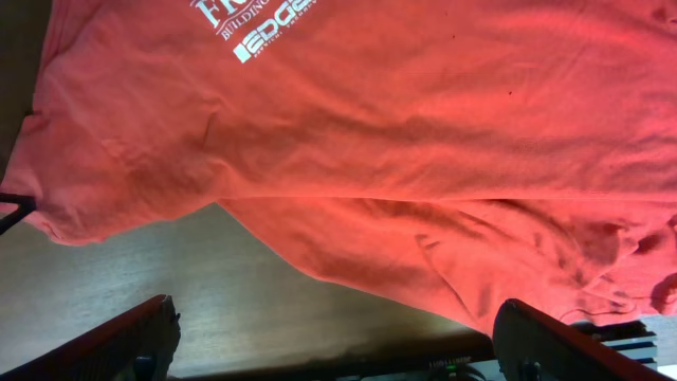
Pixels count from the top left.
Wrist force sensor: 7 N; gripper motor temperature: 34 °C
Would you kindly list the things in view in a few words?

Red shirt, grey-brown surface, gripper fingers, dark equipment

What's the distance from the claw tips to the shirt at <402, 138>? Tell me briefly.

Close to 25.1 cm.

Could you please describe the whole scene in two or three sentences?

A red garment with white printed lettering near the top is spread, partly folded and wrinkled, over a dull grey-brown surface. Dark gripper fingers reach in from the bottom corners, and a thin dark object pokes in at the left edge. Some dark equipment is partly visible along the bottom.

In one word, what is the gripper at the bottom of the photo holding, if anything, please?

Nothing

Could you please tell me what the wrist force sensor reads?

The wrist force sensor reads 7 N.

